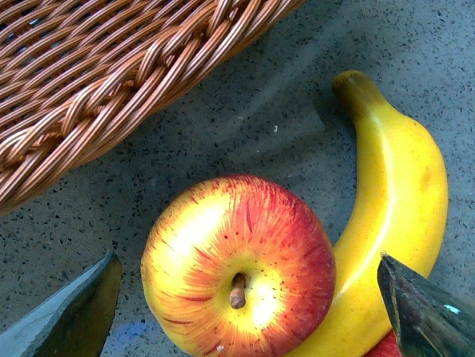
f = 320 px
Question: Which direction, right or left, should a viewer glance to move from the table banana over to the sorted apple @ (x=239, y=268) in this picture?
Answer: left

Question: If a banner gradually covered the image from the bottom up, which of the table banana or the sorted apple would be hidden first?
Answer: the sorted apple

Question: If the image were spun half a turn in its own plane, would the sorted apple lie to the left or right of the table banana?
Answer: right

